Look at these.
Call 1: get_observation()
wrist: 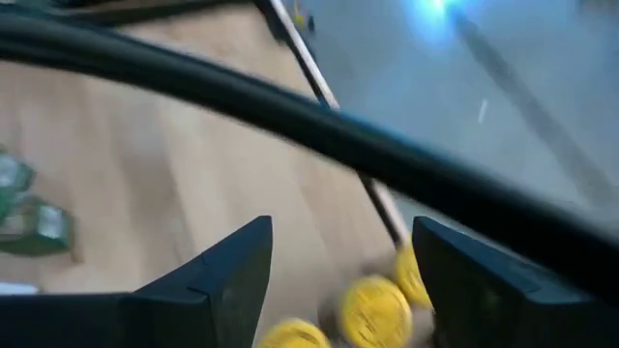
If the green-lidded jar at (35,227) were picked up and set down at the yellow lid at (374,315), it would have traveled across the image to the right.
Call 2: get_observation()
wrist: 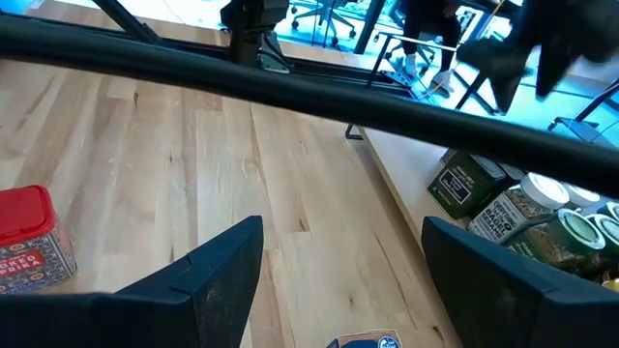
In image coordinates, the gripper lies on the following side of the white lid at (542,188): left.
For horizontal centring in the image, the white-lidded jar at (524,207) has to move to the left.
